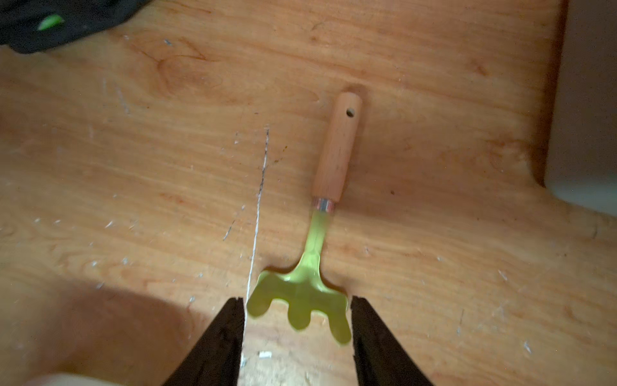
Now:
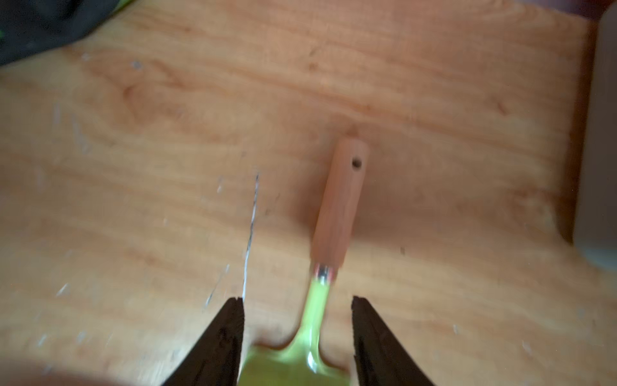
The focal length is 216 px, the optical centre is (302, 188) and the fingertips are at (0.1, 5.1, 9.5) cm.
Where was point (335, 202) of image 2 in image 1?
[333, 147]
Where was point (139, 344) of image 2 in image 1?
[171, 267]
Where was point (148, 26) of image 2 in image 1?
[176, 10]
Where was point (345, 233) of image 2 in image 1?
[342, 172]
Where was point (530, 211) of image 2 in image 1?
[506, 158]
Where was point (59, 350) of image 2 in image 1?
[108, 272]
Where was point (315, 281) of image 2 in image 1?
[316, 215]
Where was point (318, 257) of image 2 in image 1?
[318, 194]
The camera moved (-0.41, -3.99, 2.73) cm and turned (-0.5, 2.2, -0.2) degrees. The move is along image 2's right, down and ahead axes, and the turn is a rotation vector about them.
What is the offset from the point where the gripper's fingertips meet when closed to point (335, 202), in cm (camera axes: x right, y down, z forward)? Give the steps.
Match in image 1: (333, 147)
Lens distortion: small, but non-square pixels can throw off triangulation
Estimated depth ≈ 14.3 cm
Right of the camera = (x - centre x) × depth / focal length = (335 - 302) × 14.3 / 216 = 2.2 cm
Down from the camera = (y - centre y) × depth / focal length = (202 - 188) × 14.3 / 216 = 0.9 cm
Offset = (right, down, depth) - fingertips = (2.2, 0.9, 14.3) - (0.1, 5.1, 9.5) = (2.1, -4.2, 4.8) cm
If I closed now, would that point be between the fingertips? no
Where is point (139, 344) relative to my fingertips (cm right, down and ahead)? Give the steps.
Match in image 1: (171, 267)
Lens distortion: small
Without the rotation = (171, 267) rotated by (0.5, -2.2, 0.2) degrees = (160, 266)
Disparity in y = 266 - 344 = -78 px
Pixels from centre = 266 - 188 = 78 px
Depth = (focal length × move down - pixels from centre × move ahead) / disparity = (216 × (-3.99) - 78 × 2.73) / (-78) = (-861.84 - 212.94) / (-78) = -1074.78 / (-78) = 13.8 cm
Right of the camera ≈ -10.4 cm
Down from the camera ≈ 9.3 cm
Offset = (right, down, depth) - fingertips = (-10.4, 9.3, 13.8) - (0.1, 5.1, 9.5) = (-10.5, 4.2, 4.3) cm
If I closed now, would that point be between the fingertips? no
